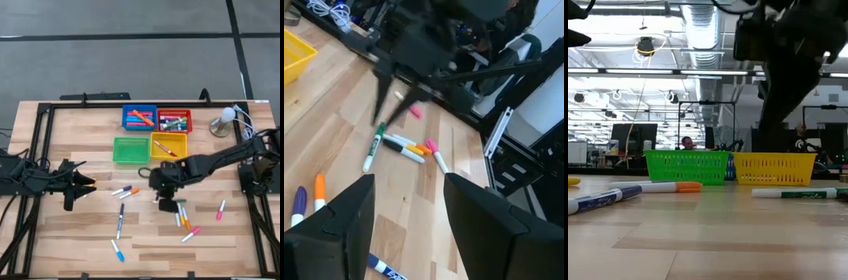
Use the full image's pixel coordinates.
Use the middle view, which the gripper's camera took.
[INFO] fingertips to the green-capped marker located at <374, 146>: 12 inches
